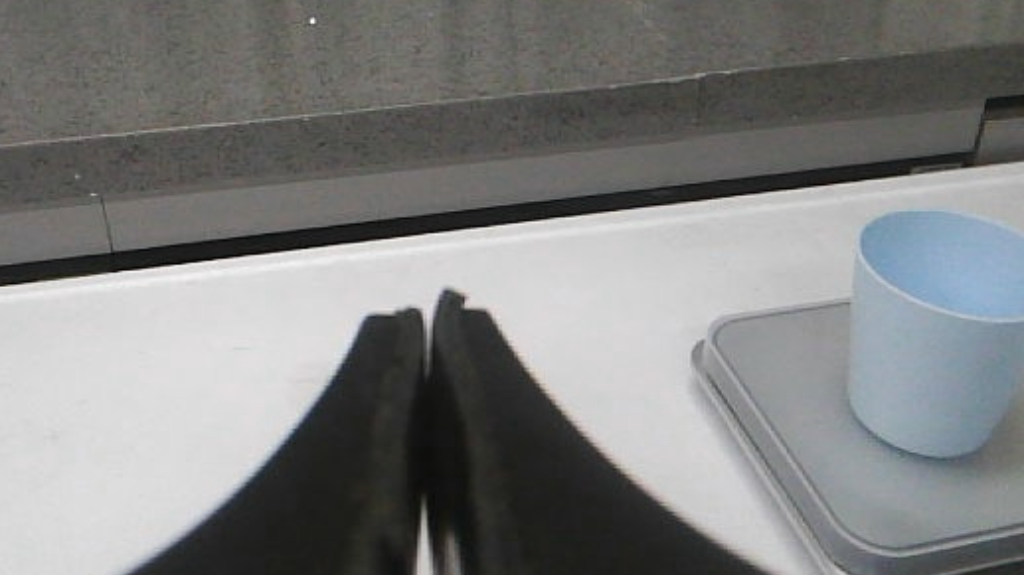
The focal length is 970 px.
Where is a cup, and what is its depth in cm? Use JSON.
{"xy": [930, 313], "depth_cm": 36.4}
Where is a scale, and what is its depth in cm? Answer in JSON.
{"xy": [934, 548], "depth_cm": 37.0}
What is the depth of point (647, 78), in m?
0.602
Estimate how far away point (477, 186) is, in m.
0.626
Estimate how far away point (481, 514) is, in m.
0.076
